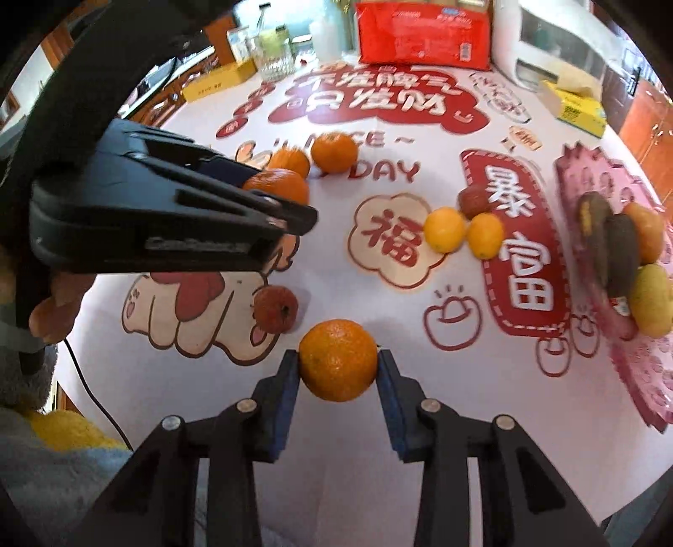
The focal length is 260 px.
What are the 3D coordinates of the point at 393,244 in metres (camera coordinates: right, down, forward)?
(0.044, -0.035, 0.197)

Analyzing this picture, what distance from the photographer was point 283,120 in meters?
0.305

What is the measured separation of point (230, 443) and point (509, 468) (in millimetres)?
78

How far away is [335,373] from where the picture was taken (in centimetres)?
9.8

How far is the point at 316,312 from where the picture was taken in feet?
0.605

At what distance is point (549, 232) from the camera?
0.179 metres

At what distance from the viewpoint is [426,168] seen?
22.6 cm

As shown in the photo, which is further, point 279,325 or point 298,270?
point 298,270

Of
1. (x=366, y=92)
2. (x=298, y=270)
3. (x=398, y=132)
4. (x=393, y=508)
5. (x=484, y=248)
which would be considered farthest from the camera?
(x=366, y=92)

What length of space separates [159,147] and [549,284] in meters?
0.285

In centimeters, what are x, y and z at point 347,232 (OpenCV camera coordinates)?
(0.8, -4.7, 20.7)

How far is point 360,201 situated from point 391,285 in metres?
0.085

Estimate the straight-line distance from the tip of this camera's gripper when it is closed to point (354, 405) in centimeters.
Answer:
4.7

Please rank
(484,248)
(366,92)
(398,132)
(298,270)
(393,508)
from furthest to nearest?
1. (366,92)
2. (398,132)
3. (298,270)
4. (484,248)
5. (393,508)

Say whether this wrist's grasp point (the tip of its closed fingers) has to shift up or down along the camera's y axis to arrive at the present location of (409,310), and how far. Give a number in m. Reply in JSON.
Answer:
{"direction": "up", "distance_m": 0.022}

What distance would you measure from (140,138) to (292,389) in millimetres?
136

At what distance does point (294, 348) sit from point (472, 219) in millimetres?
164

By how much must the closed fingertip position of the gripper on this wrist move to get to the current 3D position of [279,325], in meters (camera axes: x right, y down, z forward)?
(-0.039, -0.013, 0.037)

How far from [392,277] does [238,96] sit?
0.512m

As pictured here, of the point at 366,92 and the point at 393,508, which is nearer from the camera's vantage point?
the point at 393,508

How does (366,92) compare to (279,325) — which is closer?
(279,325)

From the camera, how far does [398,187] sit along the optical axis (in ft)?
0.720

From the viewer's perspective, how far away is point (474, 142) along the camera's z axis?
23.7 cm

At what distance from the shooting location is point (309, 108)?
0.309 metres

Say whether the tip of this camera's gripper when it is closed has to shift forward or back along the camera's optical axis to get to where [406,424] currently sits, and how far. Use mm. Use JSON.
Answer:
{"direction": "back", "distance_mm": 58}

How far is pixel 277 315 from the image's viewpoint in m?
0.165

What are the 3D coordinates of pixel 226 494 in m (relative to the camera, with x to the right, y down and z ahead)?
(-0.026, 0.048, 0.042)
